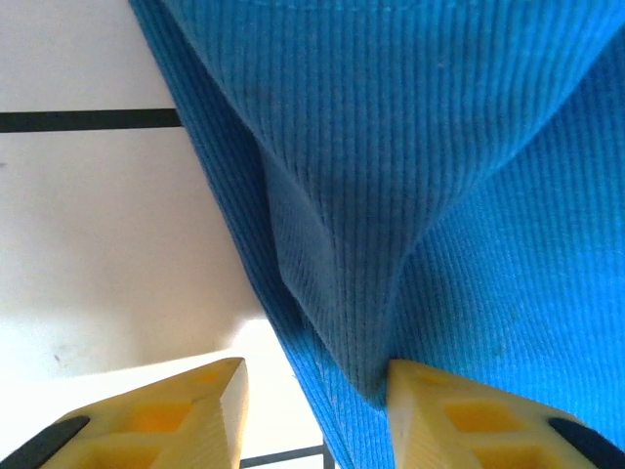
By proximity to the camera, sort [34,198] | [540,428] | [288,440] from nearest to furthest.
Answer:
[540,428] → [34,198] → [288,440]

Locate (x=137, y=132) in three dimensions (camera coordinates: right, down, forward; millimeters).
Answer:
(-38, -23, 83)

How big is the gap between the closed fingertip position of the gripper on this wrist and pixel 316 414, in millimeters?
26

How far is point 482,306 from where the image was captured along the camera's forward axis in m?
0.102

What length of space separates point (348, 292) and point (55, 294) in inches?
2.71

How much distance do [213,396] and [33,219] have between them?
0.056m

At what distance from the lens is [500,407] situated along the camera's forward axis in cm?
6.9

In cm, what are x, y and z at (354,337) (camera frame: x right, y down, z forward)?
(0.9, 2.2, 8.3)

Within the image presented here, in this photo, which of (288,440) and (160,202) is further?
(288,440)

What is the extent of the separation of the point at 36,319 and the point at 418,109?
0.098 metres

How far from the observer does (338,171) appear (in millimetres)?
71

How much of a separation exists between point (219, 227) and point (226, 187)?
0.42 inches

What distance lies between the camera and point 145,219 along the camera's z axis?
8.9 centimetres

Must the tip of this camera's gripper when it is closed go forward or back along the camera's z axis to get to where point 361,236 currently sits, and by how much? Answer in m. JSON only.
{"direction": "back", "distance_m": 0.018}

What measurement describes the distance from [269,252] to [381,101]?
4.4cm

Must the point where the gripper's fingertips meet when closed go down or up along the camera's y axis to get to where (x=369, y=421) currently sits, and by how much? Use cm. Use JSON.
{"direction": "down", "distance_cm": 1.9}

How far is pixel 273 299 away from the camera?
9.9cm

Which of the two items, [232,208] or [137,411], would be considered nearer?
[137,411]

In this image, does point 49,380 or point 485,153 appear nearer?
point 485,153

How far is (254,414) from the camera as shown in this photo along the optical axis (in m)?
0.111

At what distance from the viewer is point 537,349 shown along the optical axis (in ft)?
0.367

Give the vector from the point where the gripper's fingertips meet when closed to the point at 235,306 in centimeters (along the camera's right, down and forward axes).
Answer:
(-2.1, -1.6, 0.6)

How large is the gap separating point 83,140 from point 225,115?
0.100ft

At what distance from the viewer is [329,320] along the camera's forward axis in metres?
0.085

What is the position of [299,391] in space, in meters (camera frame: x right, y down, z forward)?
(-0.003, 0.045, 0.112)

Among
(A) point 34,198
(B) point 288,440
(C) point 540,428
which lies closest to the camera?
(C) point 540,428

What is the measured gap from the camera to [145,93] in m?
0.081
